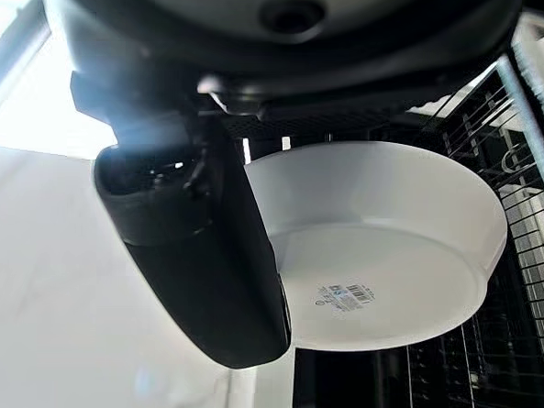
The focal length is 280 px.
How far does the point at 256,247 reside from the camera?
0.077 meters

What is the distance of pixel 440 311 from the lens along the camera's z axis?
0.484ft

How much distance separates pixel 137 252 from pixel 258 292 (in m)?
0.034

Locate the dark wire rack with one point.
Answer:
(529, 212)

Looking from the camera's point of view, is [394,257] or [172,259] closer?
[172,259]

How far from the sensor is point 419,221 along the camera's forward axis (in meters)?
0.108

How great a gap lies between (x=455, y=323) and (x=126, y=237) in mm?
174

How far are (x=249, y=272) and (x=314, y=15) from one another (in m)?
0.059

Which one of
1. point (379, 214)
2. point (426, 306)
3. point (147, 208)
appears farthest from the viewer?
point (426, 306)

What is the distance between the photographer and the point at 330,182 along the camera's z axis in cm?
10.9

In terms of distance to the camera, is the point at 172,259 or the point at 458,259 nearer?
the point at 172,259

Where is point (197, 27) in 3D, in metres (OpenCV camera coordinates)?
(-0.012, -0.029, 0.046)

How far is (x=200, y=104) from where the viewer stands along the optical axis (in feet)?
0.192

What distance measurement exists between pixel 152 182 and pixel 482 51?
0.065 metres

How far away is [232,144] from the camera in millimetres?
70

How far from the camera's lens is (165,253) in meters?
0.065

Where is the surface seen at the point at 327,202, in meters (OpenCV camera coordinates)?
(0.021, -0.001, 0.108)

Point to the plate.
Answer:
[383,249]

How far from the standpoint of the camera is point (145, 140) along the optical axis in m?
0.061
